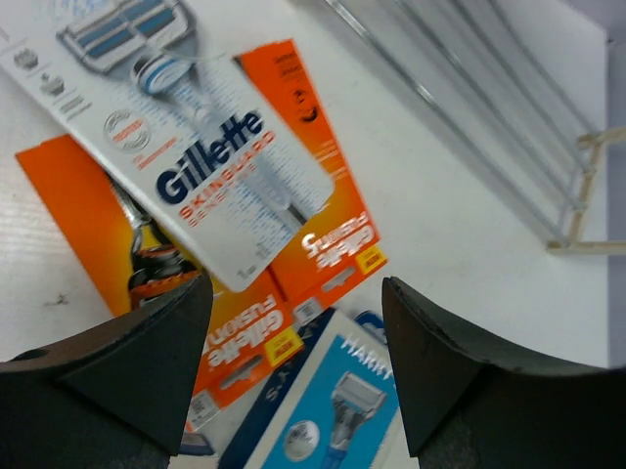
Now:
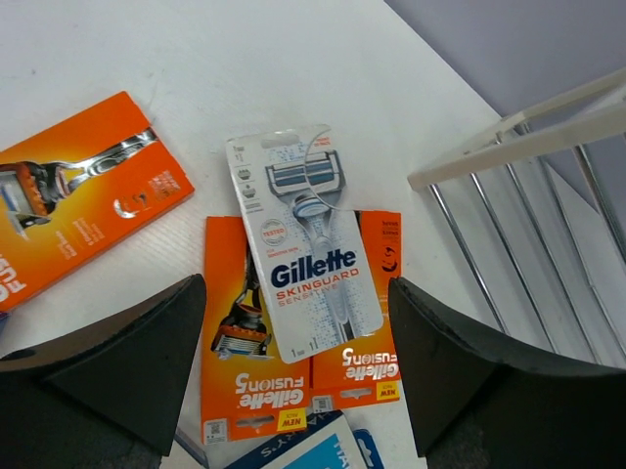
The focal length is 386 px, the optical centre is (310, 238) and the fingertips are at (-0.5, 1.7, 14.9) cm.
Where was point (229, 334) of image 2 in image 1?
[149, 295]
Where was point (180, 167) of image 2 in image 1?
out of view
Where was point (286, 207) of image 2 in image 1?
[126, 86]
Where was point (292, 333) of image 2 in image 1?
[228, 252]
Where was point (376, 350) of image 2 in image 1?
[340, 221]
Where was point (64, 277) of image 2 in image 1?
out of view
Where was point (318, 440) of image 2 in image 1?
[322, 350]
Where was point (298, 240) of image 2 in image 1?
[171, 128]
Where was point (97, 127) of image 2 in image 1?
out of view
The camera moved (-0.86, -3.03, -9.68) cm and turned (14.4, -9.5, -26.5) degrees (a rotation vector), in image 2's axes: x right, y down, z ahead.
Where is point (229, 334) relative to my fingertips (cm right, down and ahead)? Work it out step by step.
In image 1: (149, 295)
Lens distortion: small
Corrected for the turn = (149, 295) rotated by (-14.4, 9.5, 26.5) degrees = (183, 325)
Shift in x = 183 - 229 = -46 px
Pixels from centre = 183 - 310 = -127 px
Depth = (focal length · move right - pixels from centre · move ahead) / shift = (386 · (-0.86) - (-127) · (-9.68)) / (-46) = (-331.96 - 1229.36) / (-46) = -1561.32 / (-46) = 33.9 cm
Right of the camera = (x - centre x) · depth / focal length = (229 - 310) · 33.9 / 386 = -7.1 cm
Down from the camera = (y - centre y) · depth / focal length = (334 - 238) · 33.9 / 386 = 8.4 cm
Offset = (right, down, depth) - fingertips = (-7.1, 8.4, 33.9) - (-0.5, 1.7, 14.9) = (-6.6, 6.7, 19.0) cm
Between the fingers? no
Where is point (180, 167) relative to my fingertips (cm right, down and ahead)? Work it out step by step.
In image 1: out of view, so can't triangulate
Estimated depth ≈ 32.7 cm
Right of the camera = (x - centre x) · depth / focal length = (180 - 310) · 32.7 / 386 = -11.0 cm
Down from the camera = (y - centre y) · depth / focal length = (167 - 238) · 32.7 / 386 = -6.0 cm
Offset = (right, down, depth) - fingertips = (-11.0, -6.0, 32.7) - (-0.5, 1.7, 14.9) = (-10.5, -7.7, 17.8) cm
Between the fingers? no
